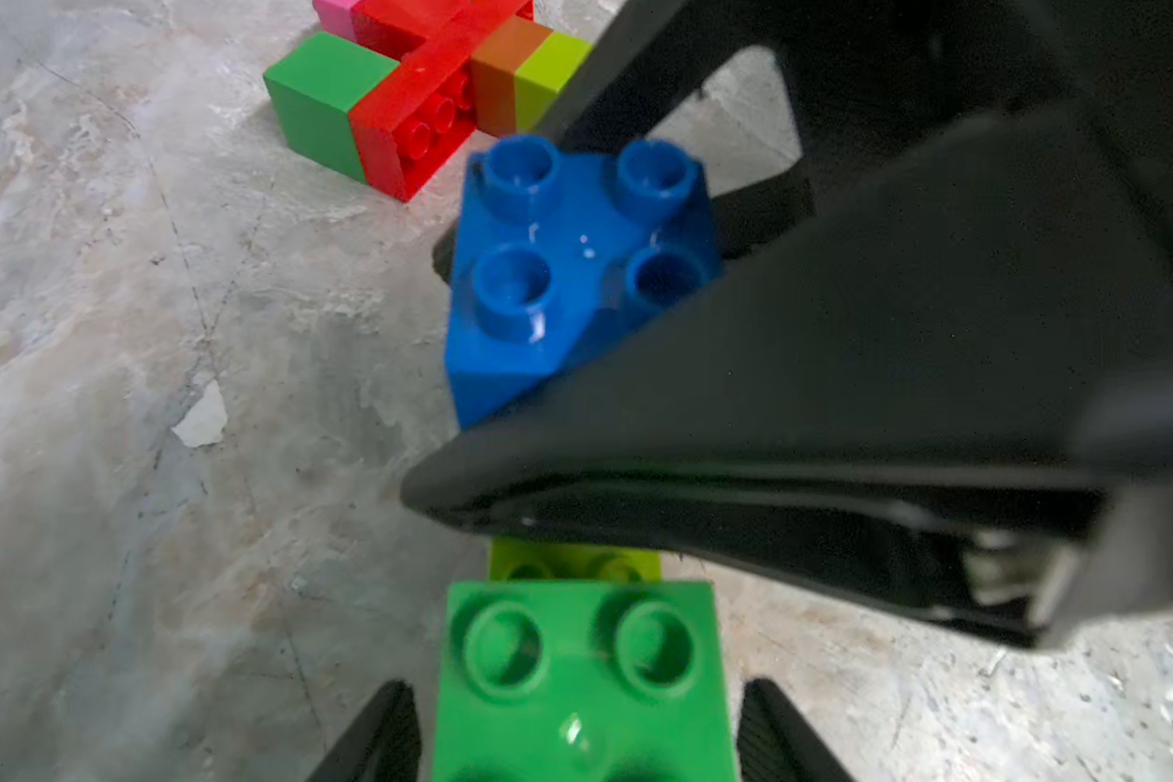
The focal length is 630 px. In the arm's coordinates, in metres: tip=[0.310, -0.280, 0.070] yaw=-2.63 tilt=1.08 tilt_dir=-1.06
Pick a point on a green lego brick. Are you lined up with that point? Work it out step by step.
Green lego brick: at (586, 765)
Where the gripper would land if lowered vertically: (578, 695)
Gap right in the image ≈ 0.000 m
Gap up in the image ≈ -0.009 m
Image right, in the arm's axes = (cos(yaw), sin(yaw)) = (cos(-2.63), sin(-2.63)) = (-0.872, -0.490)
Image up, in the arm's axes = (-sin(yaw), cos(yaw)) = (0.490, -0.872)
Move = gap right × image right + gap up × image up = 0.000 × (-0.872, -0.490) + (-0.009) × (0.490, -0.872) = (-0.004, 0.008) m
New position = tip + move = (0.310, -0.280) + (-0.004, 0.008) = (0.306, -0.272) m
Distance to move = √((-0.004)² + 0.008²) = 0.009 m
Lined up (within 0.02 m)? 0.009 < 0.02, so yes
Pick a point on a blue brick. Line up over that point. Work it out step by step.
Blue brick: at (586, 233)
Where the gripper would land if lowered vertically: (578, 695)
Gap right in the image ≈ 0.001 m
Gap up in the image ≈ 0.039 m
Image right, in the arm's axes = (cos(yaw), sin(yaw)) = (cos(-2.63), sin(-2.63)) = (-0.872, -0.490)
Image up, in the arm's axes = (-sin(yaw), cos(yaw)) = (0.490, -0.872)
Move = gap right × image right + gap up × image up = 0.001 × (-0.872, -0.490) + 0.039 × (0.490, -0.872) = (0.018, -0.034) m
New position = tip + move = (0.310, -0.280) + (0.018, -0.034) = (0.328, -0.314) m
Distance to move = √(0.018² + (-0.034)²) = 0.038 m
Lined up before moving (within 0.02 m)? 0.038 ≥ 0.02, so no
